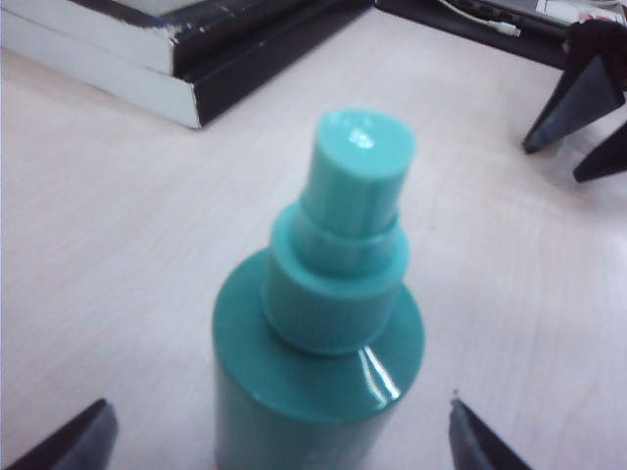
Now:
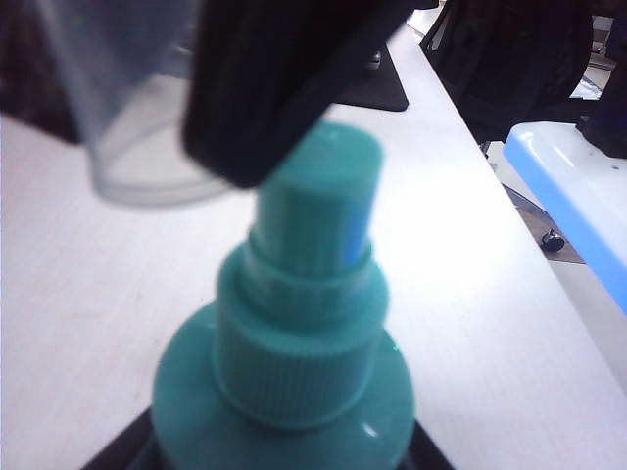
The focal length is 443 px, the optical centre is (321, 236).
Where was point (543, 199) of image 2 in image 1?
out of view
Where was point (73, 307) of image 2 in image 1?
hidden
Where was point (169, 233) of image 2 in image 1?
[447, 125]
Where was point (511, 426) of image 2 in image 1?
out of view
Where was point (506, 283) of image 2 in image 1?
out of view
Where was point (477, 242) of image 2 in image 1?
out of view
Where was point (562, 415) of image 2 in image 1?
out of view
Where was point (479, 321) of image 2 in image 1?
out of view
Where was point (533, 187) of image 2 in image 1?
out of view
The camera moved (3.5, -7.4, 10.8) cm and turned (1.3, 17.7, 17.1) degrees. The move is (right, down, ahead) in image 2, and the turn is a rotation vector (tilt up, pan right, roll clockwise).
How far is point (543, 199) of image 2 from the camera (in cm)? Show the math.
Match in image 1: out of view, so can't triangulate
Estimated depth ≈ 28.3 cm
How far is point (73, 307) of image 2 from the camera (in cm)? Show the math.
Match in image 1: hidden, so can't triangulate
Estimated depth ≈ 16.5 cm
